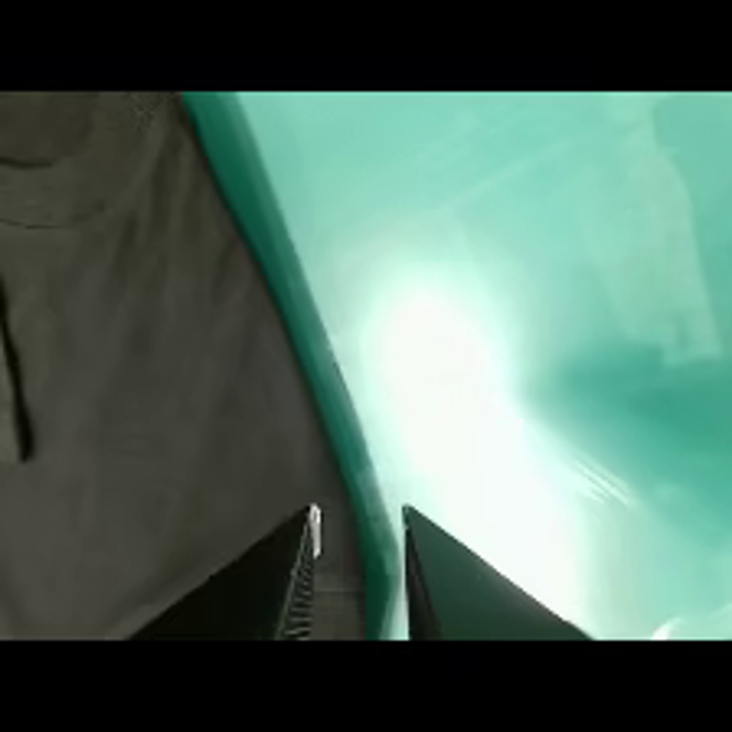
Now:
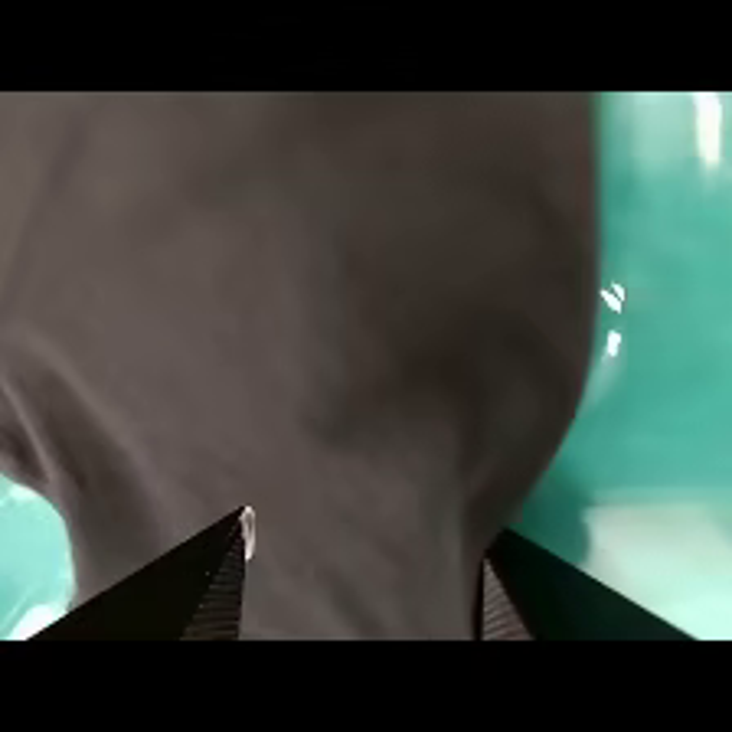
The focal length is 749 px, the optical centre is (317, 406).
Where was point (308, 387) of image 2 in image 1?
out of view
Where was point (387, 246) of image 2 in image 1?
out of view
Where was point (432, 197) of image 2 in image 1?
out of view
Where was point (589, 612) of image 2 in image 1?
on the gripper
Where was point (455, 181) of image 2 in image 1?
out of view
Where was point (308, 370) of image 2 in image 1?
out of view
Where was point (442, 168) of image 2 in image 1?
out of view
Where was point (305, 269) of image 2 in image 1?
out of view
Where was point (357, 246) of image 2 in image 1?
out of view
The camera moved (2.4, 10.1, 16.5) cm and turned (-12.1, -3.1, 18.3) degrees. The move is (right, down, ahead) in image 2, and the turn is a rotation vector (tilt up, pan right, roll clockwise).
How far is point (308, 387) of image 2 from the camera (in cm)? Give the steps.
Match in image 1: out of view, so can't triangulate
Estimated depth ≈ 17.1 cm
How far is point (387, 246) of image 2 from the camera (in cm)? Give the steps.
Match in image 1: out of view, so can't triangulate
Estimated depth ≈ 14.8 cm
